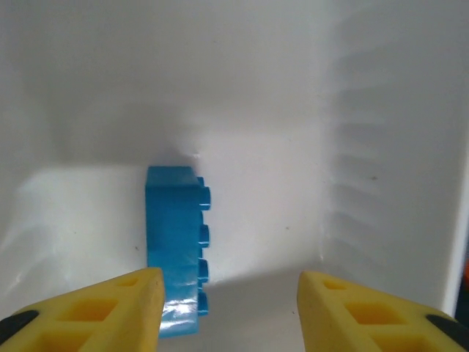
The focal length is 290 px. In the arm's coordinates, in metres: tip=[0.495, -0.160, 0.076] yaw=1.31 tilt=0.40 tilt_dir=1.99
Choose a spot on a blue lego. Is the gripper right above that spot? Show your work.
Blue lego: pixel (174, 249)
Where the gripper would land: (212, 249)
Offset right in the picture ≈ -0.015 m
Offset up in the picture ≈ 0.006 m
Picture right, in the arm's axes = (cos(yaw), sin(yaw)) = (cos(1.31), sin(1.31)) = (0.258, 0.966)
Picture up, in the arm's axes = (-sin(yaw), cos(yaw)) = (-0.966, 0.258)
Move = offset right × picture right + offset up × picture up = -0.015 × (0.258, 0.966) + 0.006 × (-0.966, 0.258) = (-0.010, -0.013) m
Target = tip + move = (0.495, -0.160) + (-0.010, -0.013) = (0.485, -0.173) m
Distance to move = √((-0.010)² + (-0.013)²) = 0.016 m
Lined up (within 0.02 m)? 0.016 < 0.02, so yes
